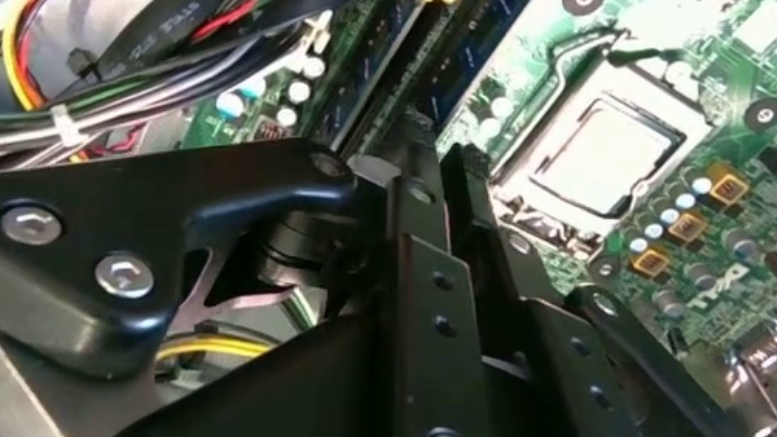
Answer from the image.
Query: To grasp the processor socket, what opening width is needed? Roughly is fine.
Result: The processor socket has a width of 5 cm.
